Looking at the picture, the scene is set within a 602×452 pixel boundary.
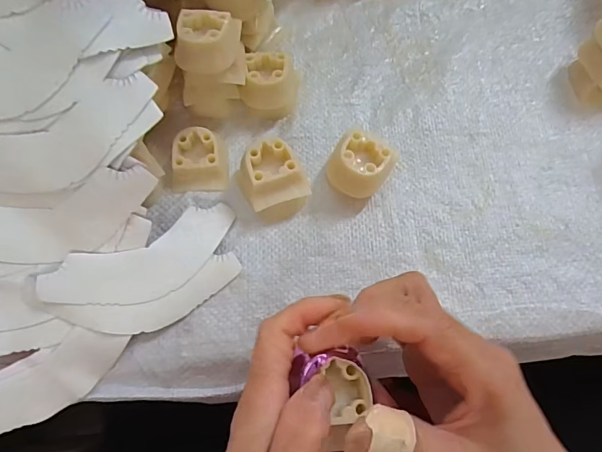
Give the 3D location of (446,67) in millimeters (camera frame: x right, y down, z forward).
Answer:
(112, -122, 316)

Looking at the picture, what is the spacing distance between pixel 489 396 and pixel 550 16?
0.324 metres

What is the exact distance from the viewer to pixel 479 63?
31.7cm

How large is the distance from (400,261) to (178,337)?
147 millimetres

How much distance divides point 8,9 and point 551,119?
0.350m

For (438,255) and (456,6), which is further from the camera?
(456,6)

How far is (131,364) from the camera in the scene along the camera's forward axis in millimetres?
243

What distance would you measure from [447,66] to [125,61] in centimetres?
23.0

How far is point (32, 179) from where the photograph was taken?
0.218 metres

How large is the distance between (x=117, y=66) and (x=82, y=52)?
0.055 ft

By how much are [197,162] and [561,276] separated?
9.80 inches

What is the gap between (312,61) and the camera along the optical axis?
31.6 cm

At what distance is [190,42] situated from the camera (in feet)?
0.787

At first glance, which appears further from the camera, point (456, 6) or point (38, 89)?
point (456, 6)

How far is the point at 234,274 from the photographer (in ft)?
0.847

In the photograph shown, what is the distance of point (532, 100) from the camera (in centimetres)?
30.9

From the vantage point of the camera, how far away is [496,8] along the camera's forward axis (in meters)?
0.336

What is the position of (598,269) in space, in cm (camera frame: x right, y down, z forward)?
(19.4, 2.8, 26.7)

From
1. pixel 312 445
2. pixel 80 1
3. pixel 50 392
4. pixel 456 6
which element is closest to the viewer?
pixel 312 445

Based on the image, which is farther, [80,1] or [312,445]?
[80,1]

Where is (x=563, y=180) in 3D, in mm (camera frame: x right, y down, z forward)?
(185, -32, 288)

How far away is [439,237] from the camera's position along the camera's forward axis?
0.272 m

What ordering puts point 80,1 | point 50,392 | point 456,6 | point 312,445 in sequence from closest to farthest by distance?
point 312,445 → point 80,1 → point 50,392 → point 456,6
